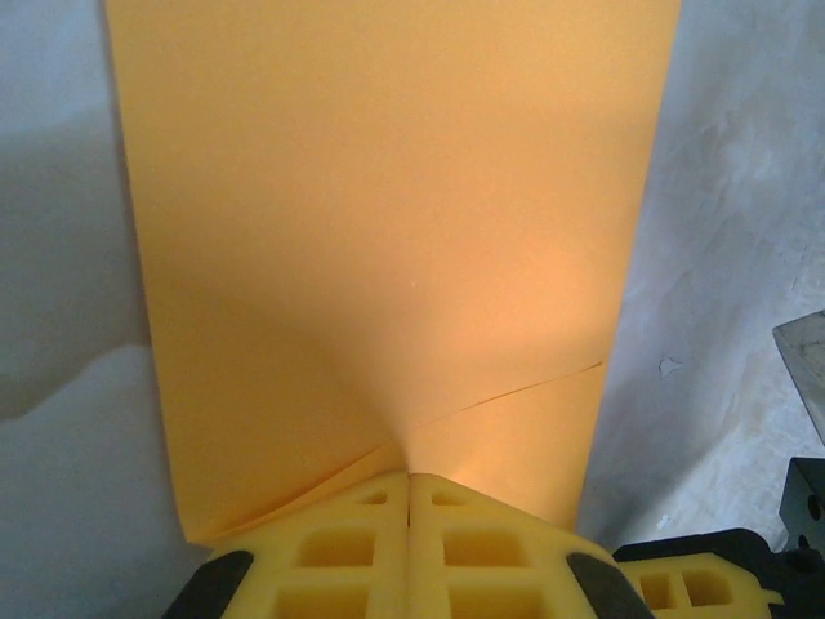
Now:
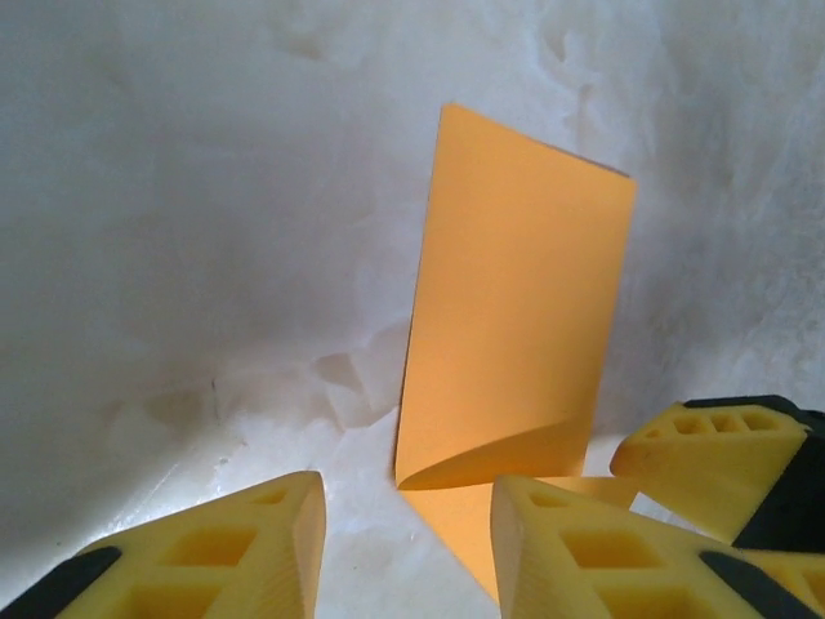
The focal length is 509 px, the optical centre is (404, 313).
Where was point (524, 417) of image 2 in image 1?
[463, 318]
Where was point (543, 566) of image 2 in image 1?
on the gripper
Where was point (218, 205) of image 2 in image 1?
out of view
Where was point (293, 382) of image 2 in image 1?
out of view
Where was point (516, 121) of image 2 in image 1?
out of view
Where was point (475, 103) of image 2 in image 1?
out of view
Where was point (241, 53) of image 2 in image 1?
out of view
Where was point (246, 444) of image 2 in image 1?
out of view
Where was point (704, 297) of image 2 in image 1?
[785, 72]
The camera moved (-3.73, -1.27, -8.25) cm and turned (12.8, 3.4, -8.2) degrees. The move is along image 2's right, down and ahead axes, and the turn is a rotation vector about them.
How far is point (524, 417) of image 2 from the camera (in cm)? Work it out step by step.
Match in image 1: (463, 318)
Lens distortion: small
With the camera's turn undone = (463, 318) rotated by (-12.8, -3.4, 8.2) degrees = (424, 440)
Parallax in x = 424 − 524 = -100 px
Pixels from centre = 424 − 404 = 20 px
Depth = (focal length × move right − pixels from centre × move ahead) / parallax = (509 × (-3.73) − 20 × (-8.25)) / (-100) = (-1898.57 − (-165)) / (-100) = -1733.57 / (-100) = 17.3 cm
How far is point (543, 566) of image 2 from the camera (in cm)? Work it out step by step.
Match in image 1: it moves with the camera, so can't triangulate
Depth by eye ≈ 6.3 cm
